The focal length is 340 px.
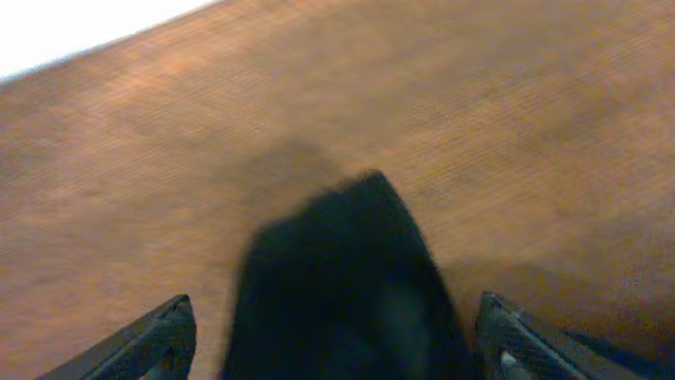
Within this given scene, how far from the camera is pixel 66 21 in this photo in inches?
5.05

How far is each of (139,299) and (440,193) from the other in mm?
116

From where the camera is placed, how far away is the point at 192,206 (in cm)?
12.7

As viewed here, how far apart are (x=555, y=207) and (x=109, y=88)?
179 millimetres

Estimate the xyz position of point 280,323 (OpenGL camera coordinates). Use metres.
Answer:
(-0.020, -0.045, -0.115)

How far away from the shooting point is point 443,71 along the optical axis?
5.36 inches

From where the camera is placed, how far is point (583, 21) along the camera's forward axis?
0.140 m

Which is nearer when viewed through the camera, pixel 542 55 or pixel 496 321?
pixel 496 321

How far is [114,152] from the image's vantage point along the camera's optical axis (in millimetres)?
131

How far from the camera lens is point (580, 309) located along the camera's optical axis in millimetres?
120

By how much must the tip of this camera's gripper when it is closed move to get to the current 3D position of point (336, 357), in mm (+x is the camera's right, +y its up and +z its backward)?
(0, -21, -17)

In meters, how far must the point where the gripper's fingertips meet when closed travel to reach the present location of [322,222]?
0.036

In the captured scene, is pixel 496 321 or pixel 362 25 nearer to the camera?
pixel 496 321

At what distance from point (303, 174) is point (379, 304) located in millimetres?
54

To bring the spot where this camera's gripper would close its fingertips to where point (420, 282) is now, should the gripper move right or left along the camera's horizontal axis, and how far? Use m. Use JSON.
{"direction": "right", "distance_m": 0.029}

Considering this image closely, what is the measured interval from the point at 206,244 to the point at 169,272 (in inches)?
0.65

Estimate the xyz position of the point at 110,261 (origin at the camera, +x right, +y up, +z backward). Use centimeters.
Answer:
(-8.4, -2.6, -12.4)

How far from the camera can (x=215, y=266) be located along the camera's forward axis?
0.124 metres

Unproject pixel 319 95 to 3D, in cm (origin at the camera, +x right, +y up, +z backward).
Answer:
(-0.8, 3.7, -13.5)

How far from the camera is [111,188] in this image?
5.07 inches

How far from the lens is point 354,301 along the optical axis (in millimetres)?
116

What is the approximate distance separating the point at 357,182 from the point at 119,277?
0.306 ft

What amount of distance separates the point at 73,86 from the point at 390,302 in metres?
0.149

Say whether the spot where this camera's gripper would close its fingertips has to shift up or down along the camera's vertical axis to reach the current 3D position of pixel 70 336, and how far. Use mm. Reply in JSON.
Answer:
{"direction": "down", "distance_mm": 18}
